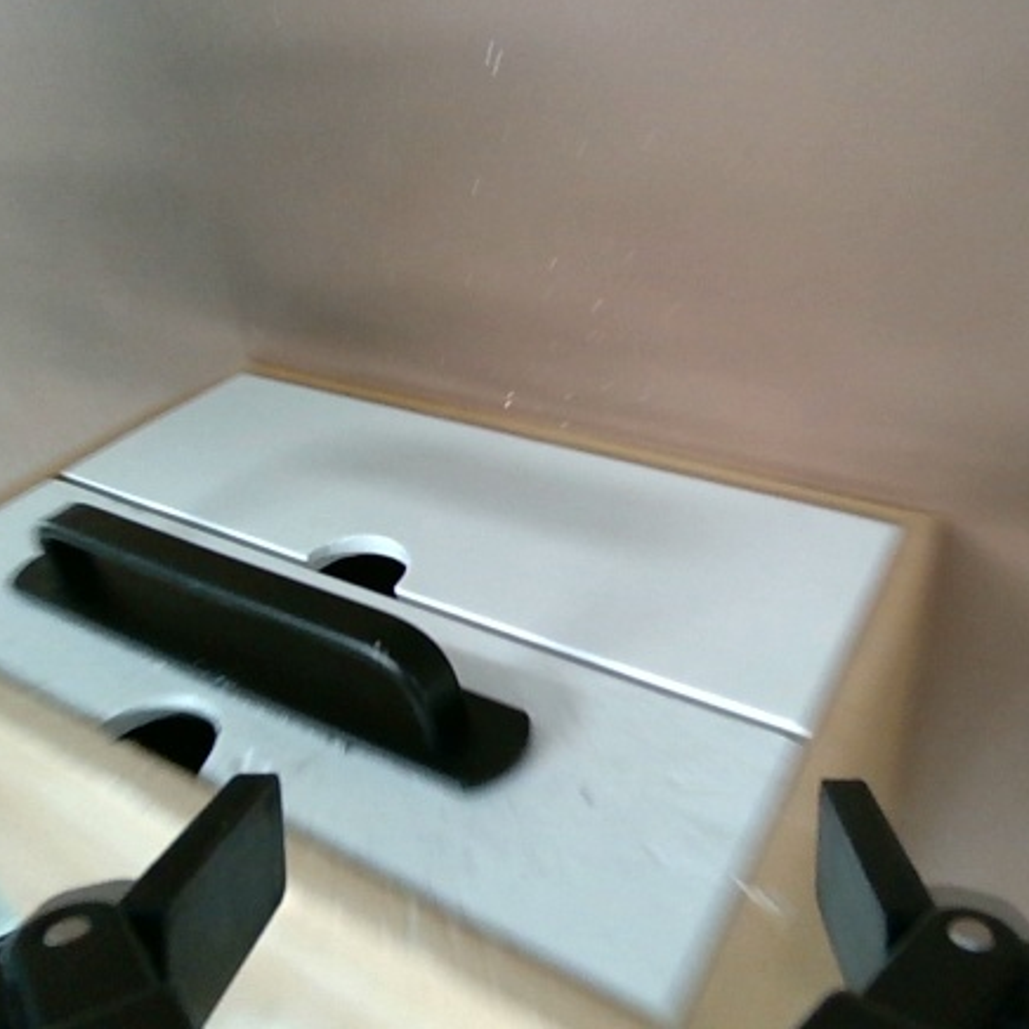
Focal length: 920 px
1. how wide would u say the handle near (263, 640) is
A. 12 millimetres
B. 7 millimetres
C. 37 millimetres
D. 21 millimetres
C
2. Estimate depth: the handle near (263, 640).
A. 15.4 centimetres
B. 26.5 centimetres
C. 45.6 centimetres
B
